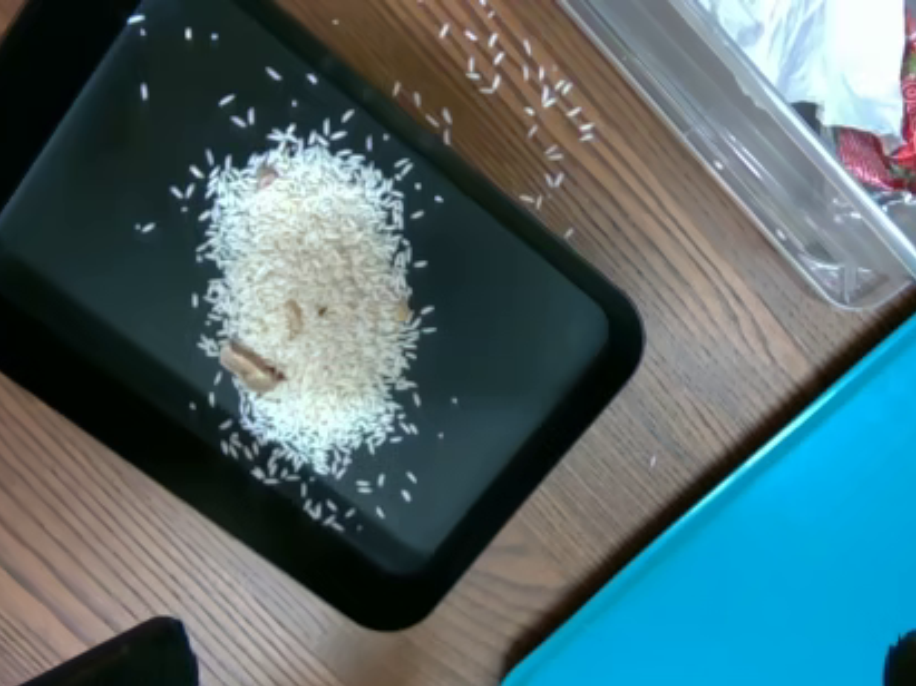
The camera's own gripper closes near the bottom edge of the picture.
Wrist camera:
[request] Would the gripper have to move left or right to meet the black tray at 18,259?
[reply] Left.
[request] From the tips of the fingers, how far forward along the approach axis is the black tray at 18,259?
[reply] 0.247 meters.
